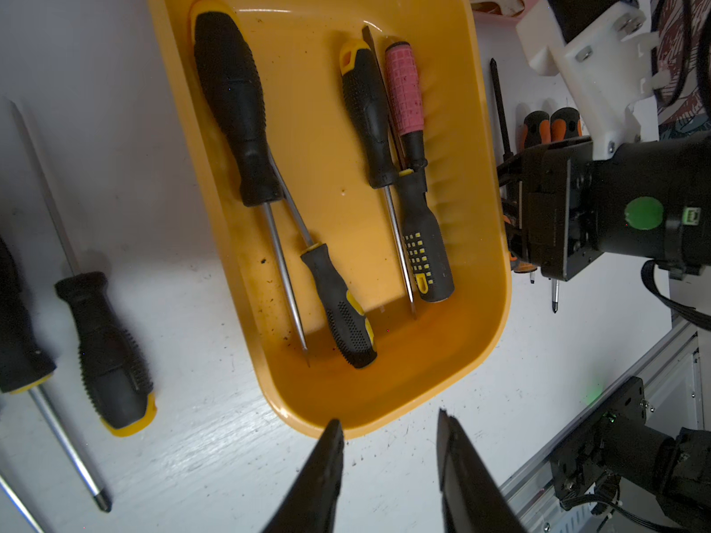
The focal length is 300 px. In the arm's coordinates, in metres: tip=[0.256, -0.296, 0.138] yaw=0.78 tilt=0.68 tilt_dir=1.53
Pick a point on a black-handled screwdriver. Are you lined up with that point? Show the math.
Black-handled screwdriver: at (231, 84)
Where the gripper would land if lowered vertically: (301, 340)
Offset right in the image ≈ -0.040 m
Offset up in the image ≈ 0.133 m
Image right, in the arm's axes = (cos(yaw), sin(yaw)) = (cos(0.78), sin(0.78)) = (0.711, 0.703)
Image up, in the arm's axes = (-sin(yaw), cos(yaw)) = (-0.703, 0.711)
Move = offset right * image right + offset up * image up = -0.040 * (0.711, 0.703) + 0.133 * (-0.703, 0.711) = (-0.122, 0.066) m
Target = tip + move = (0.256, -0.296) + (-0.122, 0.066) = (0.134, -0.230) m
Distance to move = sqrt((-0.122)^2 + 0.066^2) = 0.139 m
Lined up (within 0.02 m)? 0.139 >= 0.02, so no
